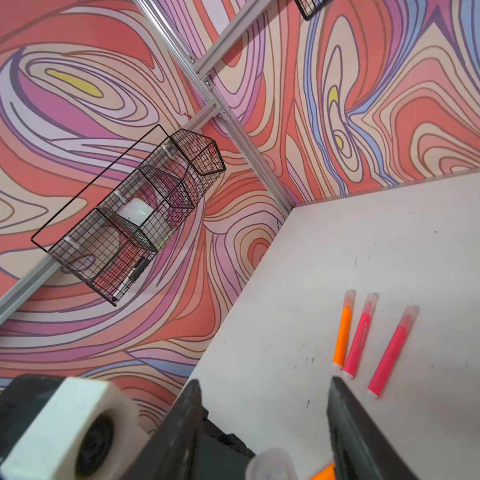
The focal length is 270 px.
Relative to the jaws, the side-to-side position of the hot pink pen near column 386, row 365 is 0.17 meters right.
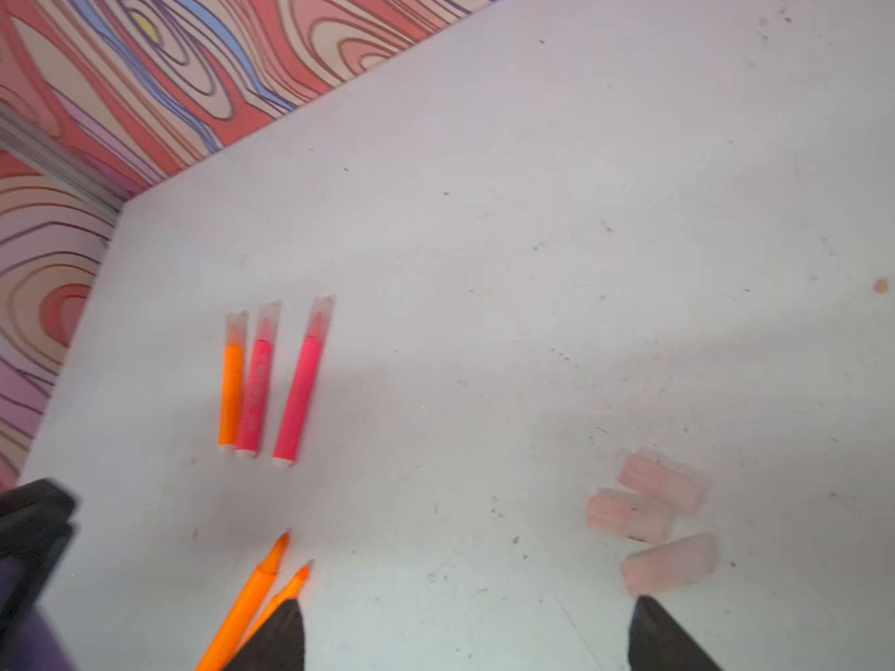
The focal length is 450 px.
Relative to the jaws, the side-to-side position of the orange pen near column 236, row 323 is 0.23 meters left.
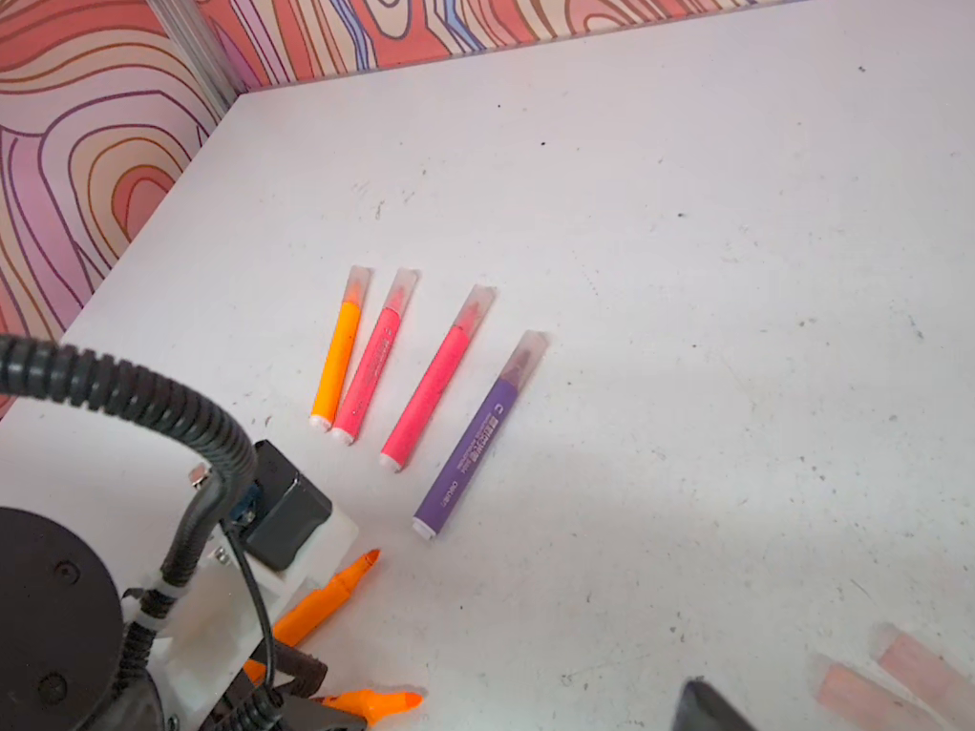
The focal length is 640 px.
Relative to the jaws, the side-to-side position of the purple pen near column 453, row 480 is 0.02 meters right.
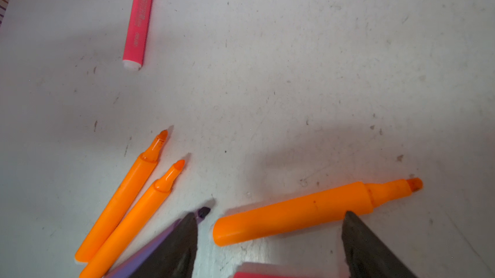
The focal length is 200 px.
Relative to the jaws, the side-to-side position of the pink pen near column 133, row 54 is 0.13 meters left.
